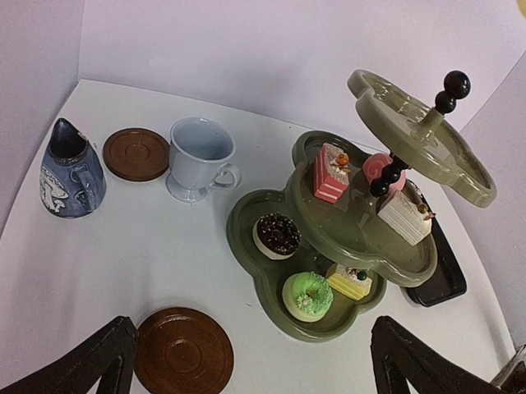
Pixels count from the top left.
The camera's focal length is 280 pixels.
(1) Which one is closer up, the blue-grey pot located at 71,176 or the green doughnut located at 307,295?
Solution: The blue-grey pot.
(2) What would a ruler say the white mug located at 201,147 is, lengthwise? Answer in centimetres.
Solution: Roughly 11.4 cm.
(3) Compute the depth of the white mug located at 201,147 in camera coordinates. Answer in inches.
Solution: Roughly 15.2 in.
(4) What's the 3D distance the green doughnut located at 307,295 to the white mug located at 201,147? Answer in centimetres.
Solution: Roughly 24.4 cm.
